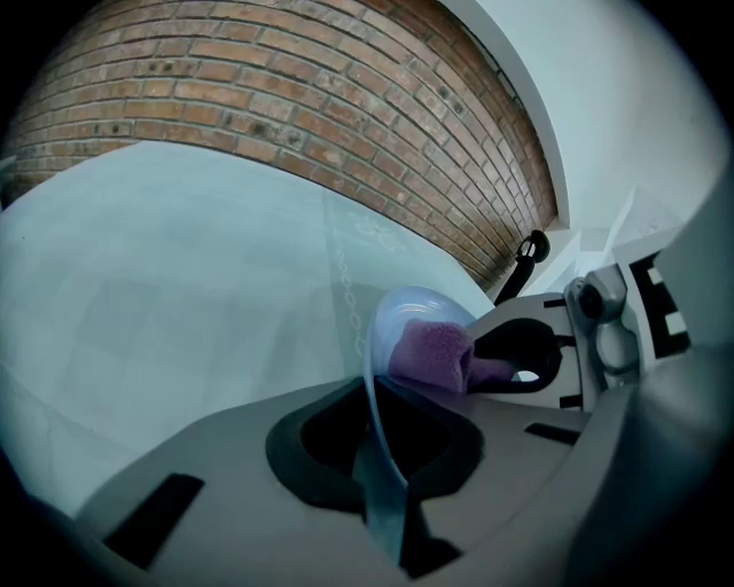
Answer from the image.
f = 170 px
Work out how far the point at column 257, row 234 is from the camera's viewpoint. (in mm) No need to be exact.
170 mm

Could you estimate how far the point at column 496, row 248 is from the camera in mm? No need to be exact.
840 mm

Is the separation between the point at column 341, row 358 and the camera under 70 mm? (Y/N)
N

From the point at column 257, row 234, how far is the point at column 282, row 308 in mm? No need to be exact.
104 mm

